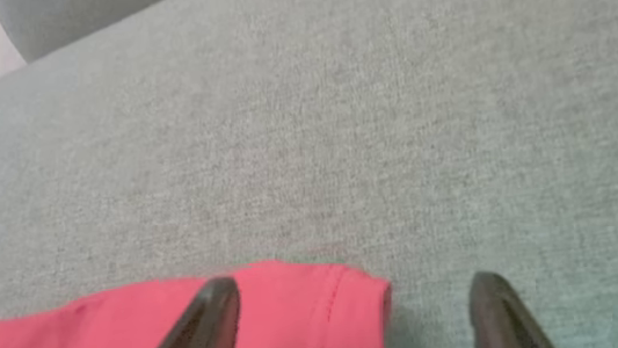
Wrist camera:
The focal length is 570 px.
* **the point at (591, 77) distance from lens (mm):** 147
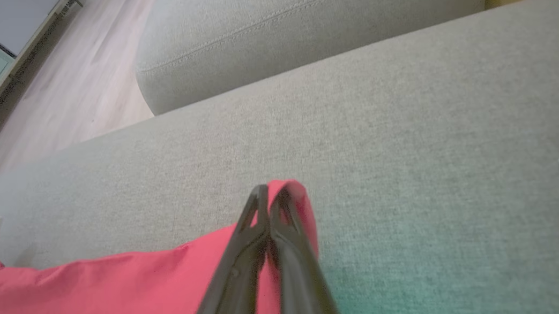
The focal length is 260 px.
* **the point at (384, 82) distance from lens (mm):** 191
